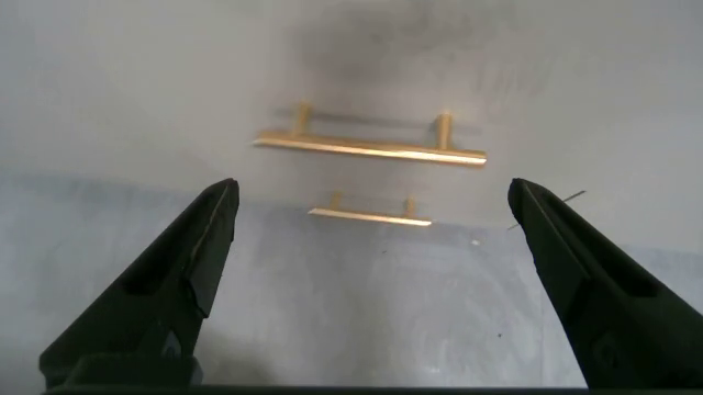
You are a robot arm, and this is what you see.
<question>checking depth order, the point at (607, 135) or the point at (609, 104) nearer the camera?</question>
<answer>the point at (609, 104)</answer>
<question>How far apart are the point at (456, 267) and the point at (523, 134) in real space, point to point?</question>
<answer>roughly 40.8 cm</answer>
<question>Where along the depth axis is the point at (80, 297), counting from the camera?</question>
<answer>roughly 65.4 cm</answer>
